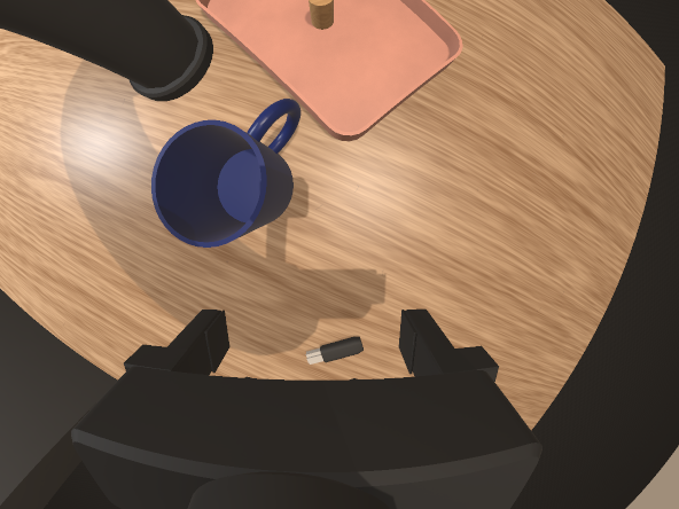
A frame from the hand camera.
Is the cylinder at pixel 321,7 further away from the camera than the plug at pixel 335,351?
No.
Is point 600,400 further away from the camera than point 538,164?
Yes.
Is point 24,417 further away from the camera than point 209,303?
Yes.
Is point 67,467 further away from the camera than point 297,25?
Yes.
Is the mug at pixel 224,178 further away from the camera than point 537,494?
No.
